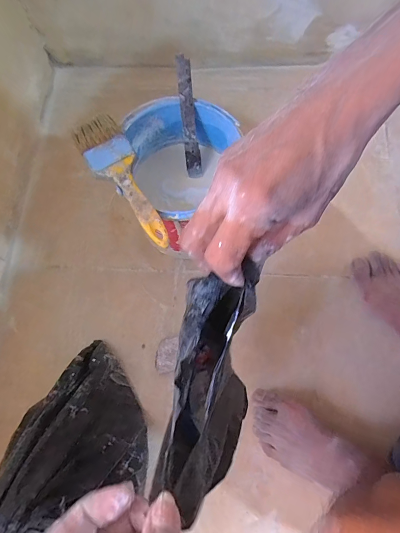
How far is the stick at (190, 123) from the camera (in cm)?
48.6
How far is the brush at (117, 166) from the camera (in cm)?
42.3
